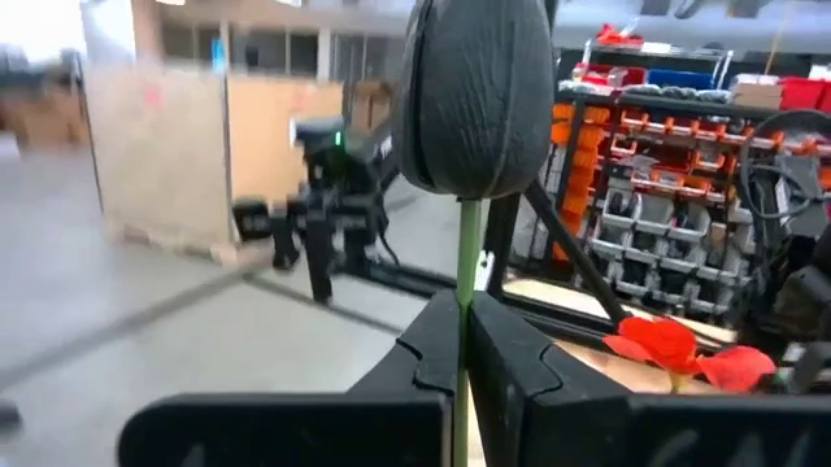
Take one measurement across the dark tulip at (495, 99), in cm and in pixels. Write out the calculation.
Physical span ≈ 3.2 cm
Endpoints: (397, 99), (552, 99)
Span in the image = 552 - 397 = 155 px
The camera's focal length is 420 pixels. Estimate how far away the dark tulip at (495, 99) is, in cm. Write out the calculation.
Depth = focal length × physical span / span in the image = 420 × 3.2 / 155 = 8.7 cm
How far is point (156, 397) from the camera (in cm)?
153.9
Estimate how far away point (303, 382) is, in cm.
168.8
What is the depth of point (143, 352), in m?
1.77
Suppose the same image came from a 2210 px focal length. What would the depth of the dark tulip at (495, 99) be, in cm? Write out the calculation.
Depth = focal length × physical span / span in the image = 2210 × 3.2 / 155 = 45.6 cm
